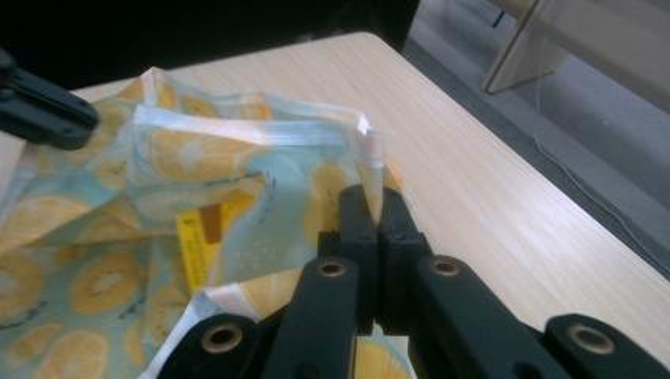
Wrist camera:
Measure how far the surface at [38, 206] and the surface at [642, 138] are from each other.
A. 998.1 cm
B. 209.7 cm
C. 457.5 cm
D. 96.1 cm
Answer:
B. 209.7 cm
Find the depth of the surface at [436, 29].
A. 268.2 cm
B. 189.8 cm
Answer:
B. 189.8 cm
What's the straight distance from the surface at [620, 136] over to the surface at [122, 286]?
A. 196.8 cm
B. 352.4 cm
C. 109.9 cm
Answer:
A. 196.8 cm
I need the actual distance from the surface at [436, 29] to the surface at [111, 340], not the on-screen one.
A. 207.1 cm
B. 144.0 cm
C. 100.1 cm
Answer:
A. 207.1 cm
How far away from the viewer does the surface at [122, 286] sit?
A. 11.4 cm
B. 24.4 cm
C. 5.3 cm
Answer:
B. 24.4 cm
